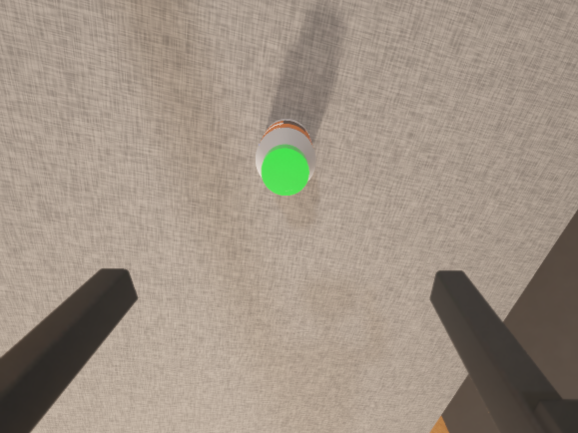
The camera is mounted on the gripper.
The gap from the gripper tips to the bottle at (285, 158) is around 0.101 m.
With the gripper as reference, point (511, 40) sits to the right.
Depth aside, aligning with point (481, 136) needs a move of 0.169 m right and 0.017 m up.
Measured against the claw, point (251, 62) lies left.
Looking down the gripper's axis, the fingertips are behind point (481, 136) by 0.208 m.
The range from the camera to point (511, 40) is 0.247 m.
